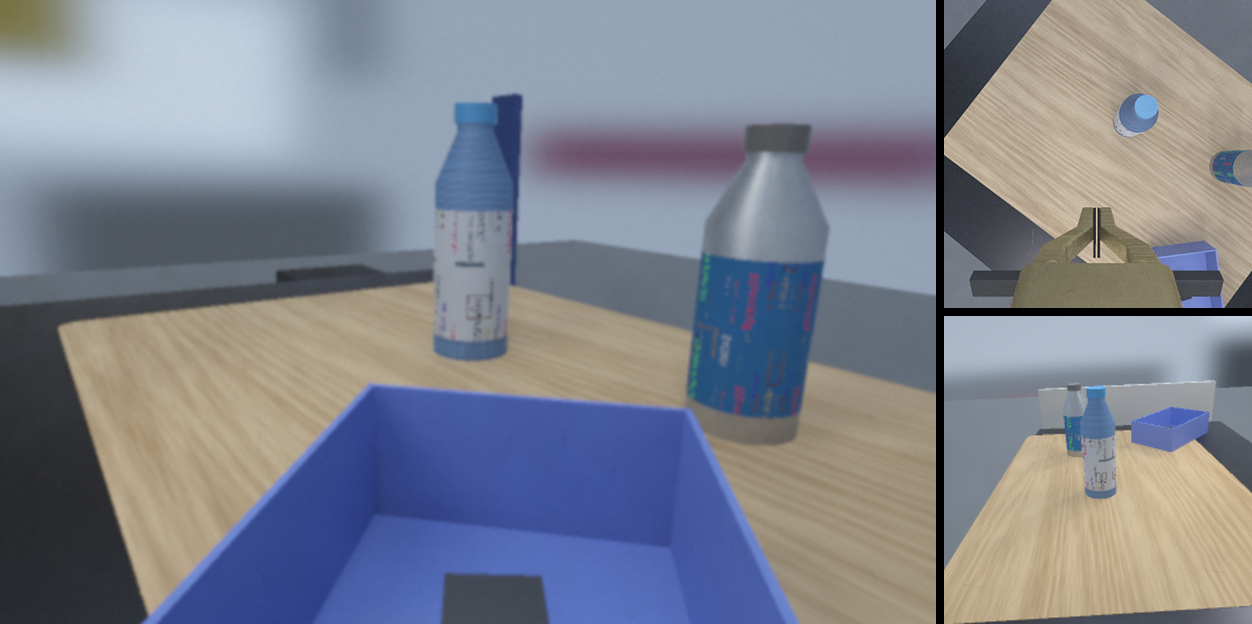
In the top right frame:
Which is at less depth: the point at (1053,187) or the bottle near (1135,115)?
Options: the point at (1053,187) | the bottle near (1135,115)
the bottle near (1135,115)

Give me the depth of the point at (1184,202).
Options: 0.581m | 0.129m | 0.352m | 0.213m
0.581m

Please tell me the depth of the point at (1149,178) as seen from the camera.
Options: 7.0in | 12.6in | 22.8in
22.8in

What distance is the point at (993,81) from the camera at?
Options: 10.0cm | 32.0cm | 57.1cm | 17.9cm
57.1cm

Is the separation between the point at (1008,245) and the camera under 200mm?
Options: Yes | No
No

